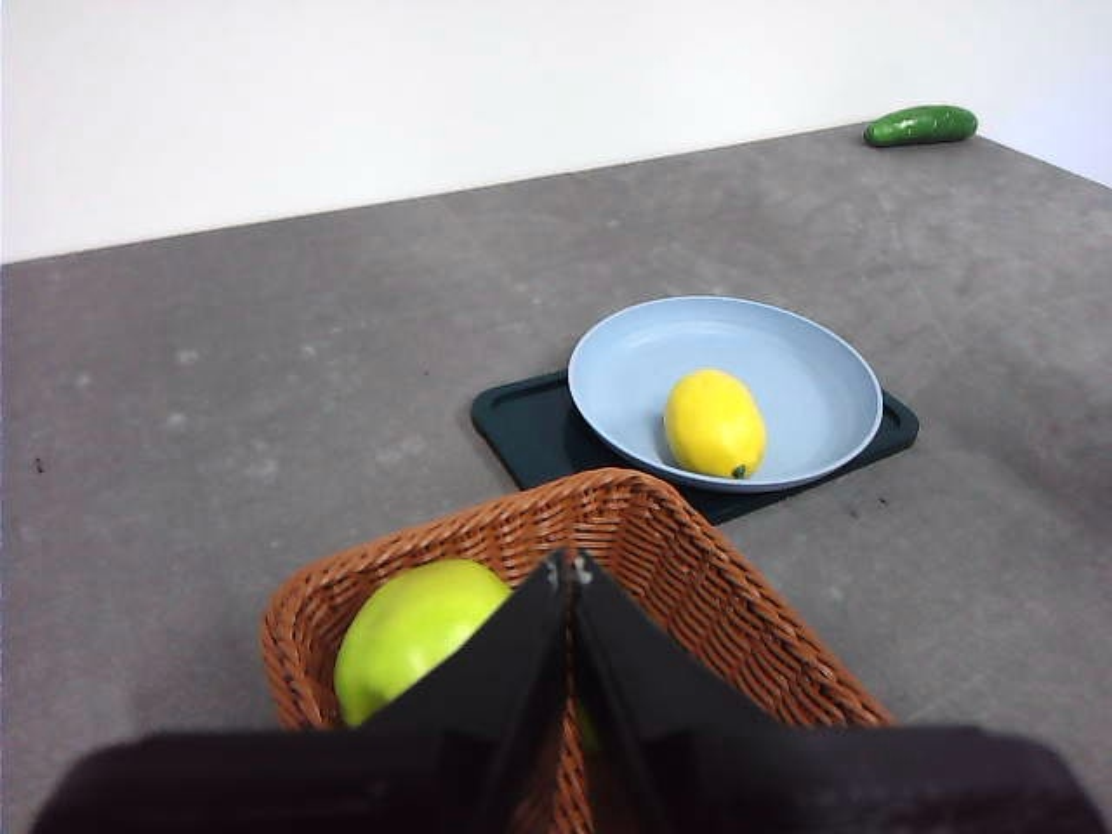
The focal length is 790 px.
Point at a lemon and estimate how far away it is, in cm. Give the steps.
Location: (716, 433)
Endpoints: (664, 423), (763, 423)
Span in pixels = 763 - 664 = 99 px
Real span ≈ 5.8 cm
Depth = focal length * real span / span in pixels = 790 * 5.8 / 99 = 46.3 cm
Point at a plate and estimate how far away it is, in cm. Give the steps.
Location: (817, 391)
Endpoints: (572, 394), (880, 394)
Span in pixels = 880 - 572 = 308 px
Real span ≈ 20.6 cm
Depth = focal length * real span / span in pixels = 790 * 20.6 / 308 = 52.8 cm
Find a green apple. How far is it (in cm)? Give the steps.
Location: (423, 615)
Endpoints: (333, 685), (483, 567)
Span in pixels = sqrt((483 - 333)^2 + (685 - 567)^2) = 191 px
Real span ≈ 7.1 cm
Depth = focal length * real span / span in pixels = 790 * 7.1 / 191 = 29.4 cm
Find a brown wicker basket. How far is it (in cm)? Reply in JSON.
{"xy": [697, 586], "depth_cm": 36.3}
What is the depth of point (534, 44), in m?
0.764
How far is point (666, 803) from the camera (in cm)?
6.5
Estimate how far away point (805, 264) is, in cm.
72.7
